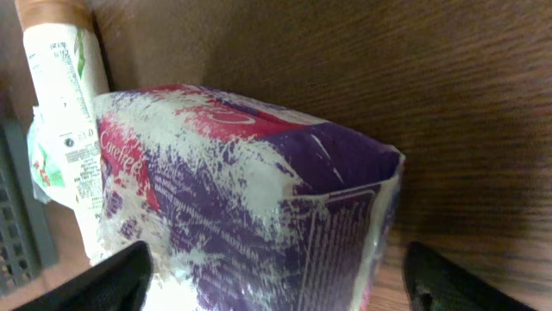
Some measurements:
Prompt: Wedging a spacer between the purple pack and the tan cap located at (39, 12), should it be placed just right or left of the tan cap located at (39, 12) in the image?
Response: right

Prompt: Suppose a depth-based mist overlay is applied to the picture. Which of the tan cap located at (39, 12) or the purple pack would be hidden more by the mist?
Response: the tan cap

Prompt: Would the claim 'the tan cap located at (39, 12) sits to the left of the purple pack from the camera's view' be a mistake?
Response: no

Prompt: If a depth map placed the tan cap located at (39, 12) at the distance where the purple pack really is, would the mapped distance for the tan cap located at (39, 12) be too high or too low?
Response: too low

